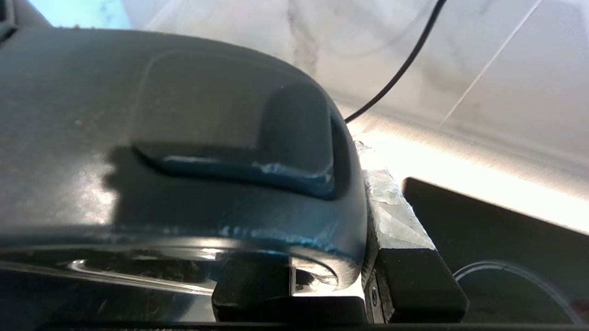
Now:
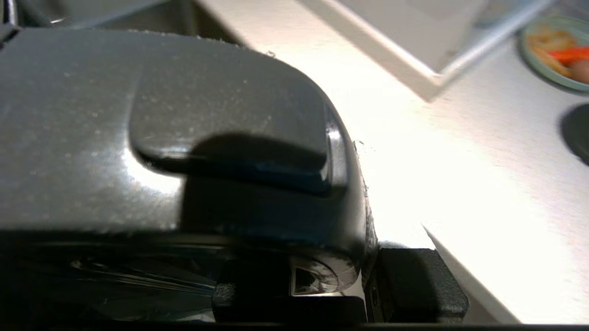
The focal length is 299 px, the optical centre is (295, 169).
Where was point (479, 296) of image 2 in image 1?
out of view
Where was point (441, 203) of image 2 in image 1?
out of view
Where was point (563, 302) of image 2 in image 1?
out of view
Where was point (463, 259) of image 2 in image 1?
out of view
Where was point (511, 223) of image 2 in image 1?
out of view
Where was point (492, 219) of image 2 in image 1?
out of view
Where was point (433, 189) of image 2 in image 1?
out of view
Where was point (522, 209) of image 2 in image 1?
out of view
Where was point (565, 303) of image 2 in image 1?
out of view
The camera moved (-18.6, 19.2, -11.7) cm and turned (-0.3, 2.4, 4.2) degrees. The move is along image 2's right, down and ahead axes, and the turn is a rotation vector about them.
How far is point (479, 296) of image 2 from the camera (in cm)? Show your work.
Same point in image 1: out of view, so can't triangulate
Estimated depth: about 38.1 cm
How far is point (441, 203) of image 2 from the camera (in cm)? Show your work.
Same point in image 1: out of view, so can't triangulate
Estimated depth: about 42.4 cm
